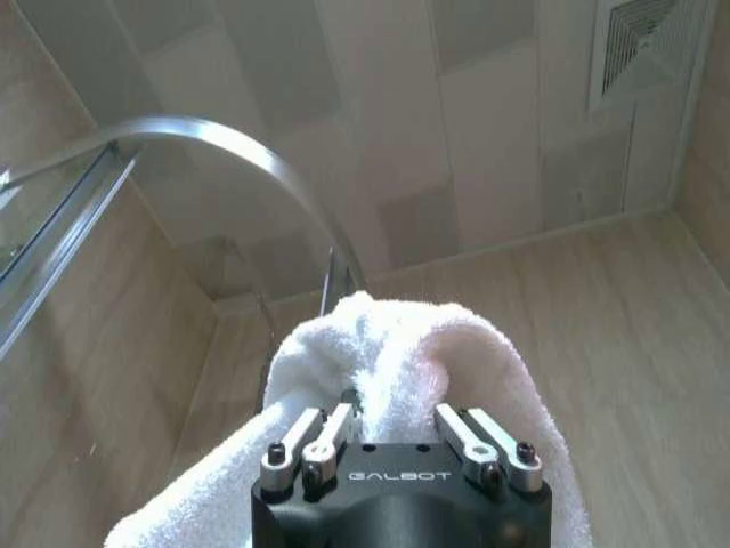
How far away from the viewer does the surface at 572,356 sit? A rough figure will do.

~51 in

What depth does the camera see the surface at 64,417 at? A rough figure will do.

~46 in

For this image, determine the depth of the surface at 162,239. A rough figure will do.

~67 in

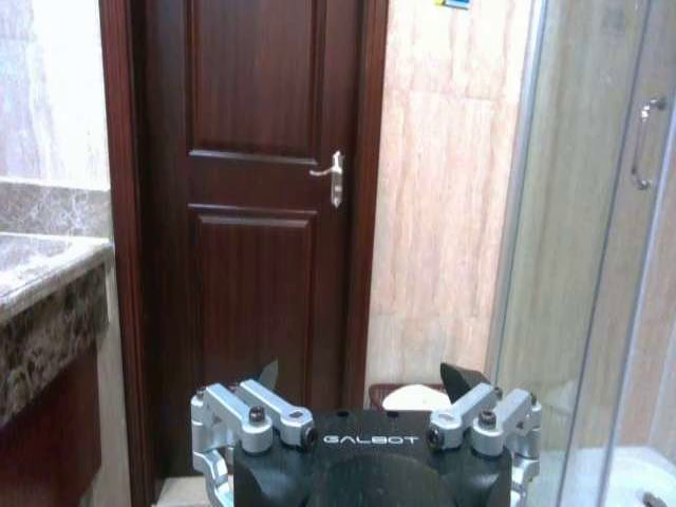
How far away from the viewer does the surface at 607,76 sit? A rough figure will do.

~38 in

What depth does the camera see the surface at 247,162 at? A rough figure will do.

~49 in

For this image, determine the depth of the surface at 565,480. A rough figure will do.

~41 in

